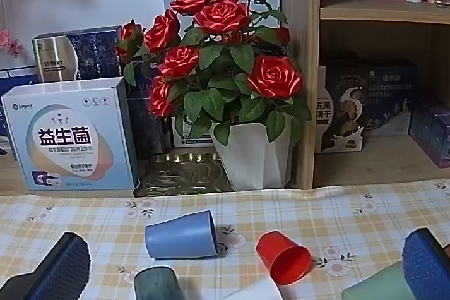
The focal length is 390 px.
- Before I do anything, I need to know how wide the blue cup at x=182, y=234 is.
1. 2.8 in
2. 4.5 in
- 1
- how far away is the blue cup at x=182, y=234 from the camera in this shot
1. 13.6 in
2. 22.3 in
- 2
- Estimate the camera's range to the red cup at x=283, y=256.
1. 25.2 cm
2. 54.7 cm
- 2
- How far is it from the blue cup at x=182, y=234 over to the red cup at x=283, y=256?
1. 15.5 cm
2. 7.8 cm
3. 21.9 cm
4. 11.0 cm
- 1
